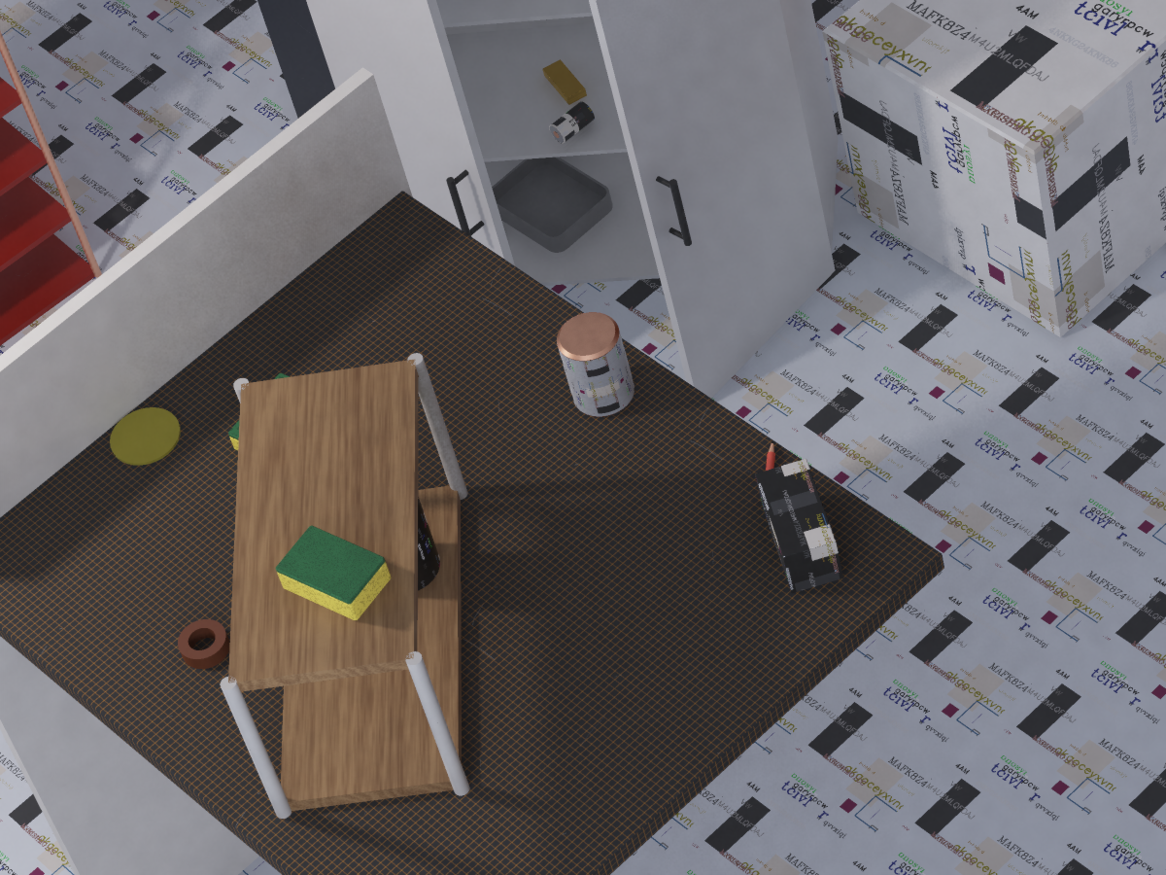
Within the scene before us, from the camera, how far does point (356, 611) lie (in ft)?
13.62

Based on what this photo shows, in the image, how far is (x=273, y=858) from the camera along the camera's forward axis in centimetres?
428.8

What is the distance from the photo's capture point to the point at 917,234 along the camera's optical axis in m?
5.83

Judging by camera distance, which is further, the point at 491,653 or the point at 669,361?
the point at 669,361

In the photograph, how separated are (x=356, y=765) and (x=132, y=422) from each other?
0.63 m

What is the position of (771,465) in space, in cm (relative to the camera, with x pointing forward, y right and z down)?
(449.8, 21.5, 3.2)

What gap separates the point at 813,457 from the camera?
18.536 ft

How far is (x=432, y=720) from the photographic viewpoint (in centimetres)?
418.7

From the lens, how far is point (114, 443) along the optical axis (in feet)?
15.47

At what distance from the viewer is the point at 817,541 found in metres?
4.34

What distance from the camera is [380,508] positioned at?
425.6cm

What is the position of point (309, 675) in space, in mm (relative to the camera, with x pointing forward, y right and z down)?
(4135, -288, 250)

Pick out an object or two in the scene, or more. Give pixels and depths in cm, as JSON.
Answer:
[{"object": "sponge", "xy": [333, 573], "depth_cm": 416.4}]

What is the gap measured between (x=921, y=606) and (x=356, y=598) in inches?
58.29

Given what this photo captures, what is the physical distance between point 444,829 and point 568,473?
49.9 cm

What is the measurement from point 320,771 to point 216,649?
225mm

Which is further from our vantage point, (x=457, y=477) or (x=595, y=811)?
(x=457, y=477)

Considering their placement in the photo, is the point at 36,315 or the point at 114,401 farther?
the point at 36,315
